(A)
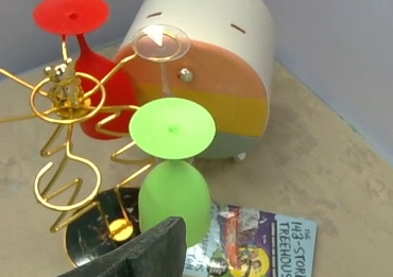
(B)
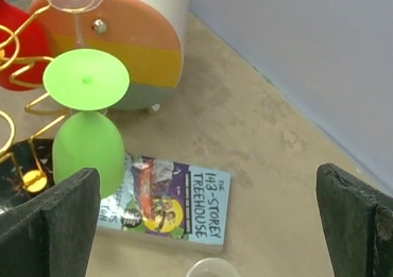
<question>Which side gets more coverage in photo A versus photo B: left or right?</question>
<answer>left</answer>
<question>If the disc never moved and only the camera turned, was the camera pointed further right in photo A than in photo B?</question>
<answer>no</answer>
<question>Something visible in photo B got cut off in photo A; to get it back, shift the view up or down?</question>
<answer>down</answer>
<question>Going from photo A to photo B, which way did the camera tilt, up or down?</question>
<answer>down</answer>
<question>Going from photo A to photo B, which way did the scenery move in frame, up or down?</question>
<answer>up</answer>
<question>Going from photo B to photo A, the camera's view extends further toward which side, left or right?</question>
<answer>left</answer>
